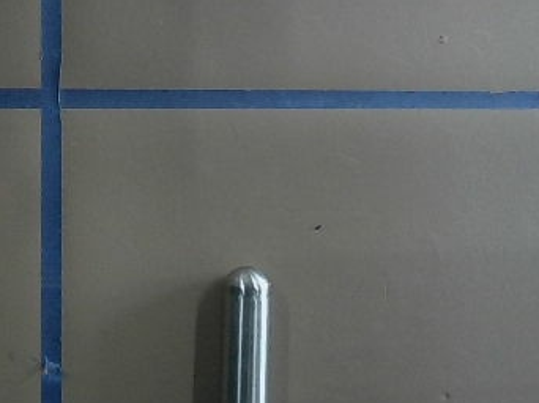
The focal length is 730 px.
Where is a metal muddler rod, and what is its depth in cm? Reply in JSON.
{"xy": [248, 288], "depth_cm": 36.1}
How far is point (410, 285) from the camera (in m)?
0.388
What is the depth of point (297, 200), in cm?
38.1
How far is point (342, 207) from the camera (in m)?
0.384
